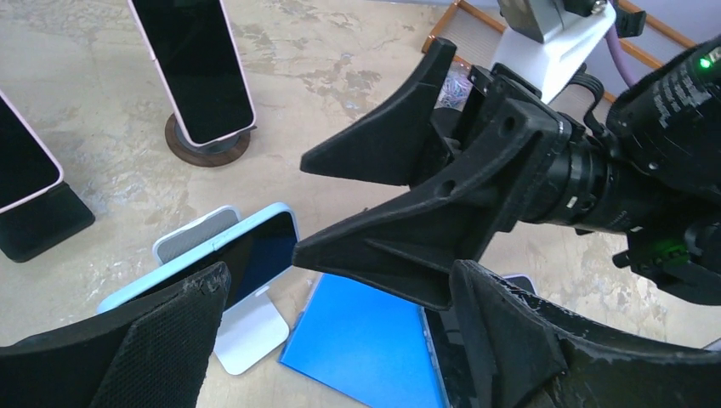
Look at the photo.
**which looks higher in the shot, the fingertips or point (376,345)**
The fingertips.

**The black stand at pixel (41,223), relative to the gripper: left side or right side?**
Left.

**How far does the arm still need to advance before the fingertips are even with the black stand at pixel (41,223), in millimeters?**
~133 millimeters.

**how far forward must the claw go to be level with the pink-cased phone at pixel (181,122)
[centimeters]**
~21.2 centimeters.

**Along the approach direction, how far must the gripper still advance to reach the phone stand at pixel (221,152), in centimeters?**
~24.5 centimeters.

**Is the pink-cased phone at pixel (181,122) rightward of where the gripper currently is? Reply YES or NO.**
NO.

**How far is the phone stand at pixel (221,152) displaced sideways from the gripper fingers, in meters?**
0.157 meters left.

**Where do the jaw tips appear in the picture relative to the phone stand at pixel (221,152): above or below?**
Below.

